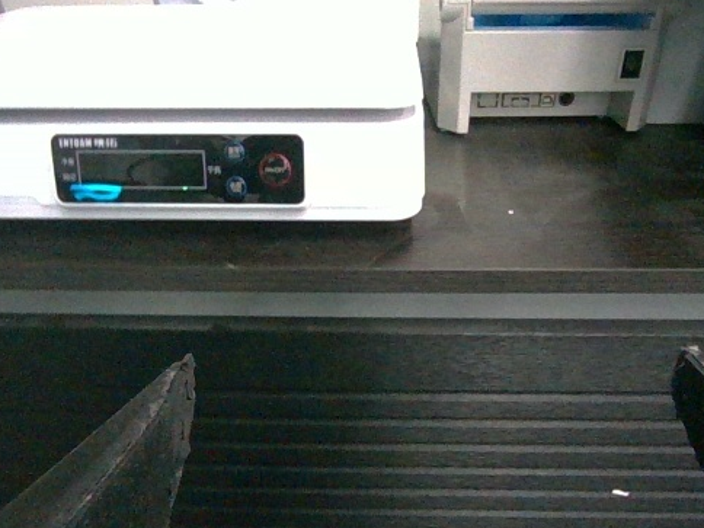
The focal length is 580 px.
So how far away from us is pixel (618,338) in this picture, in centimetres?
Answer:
Depth: 33 centimetres.
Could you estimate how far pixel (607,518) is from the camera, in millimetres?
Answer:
Looks like 396 millimetres.
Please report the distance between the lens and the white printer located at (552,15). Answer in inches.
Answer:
It's 17 inches away.
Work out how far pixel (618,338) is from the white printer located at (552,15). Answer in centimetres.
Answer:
It comes to 26 centimetres.
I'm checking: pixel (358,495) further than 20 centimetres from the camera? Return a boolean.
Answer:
true
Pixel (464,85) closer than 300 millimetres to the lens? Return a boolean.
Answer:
false
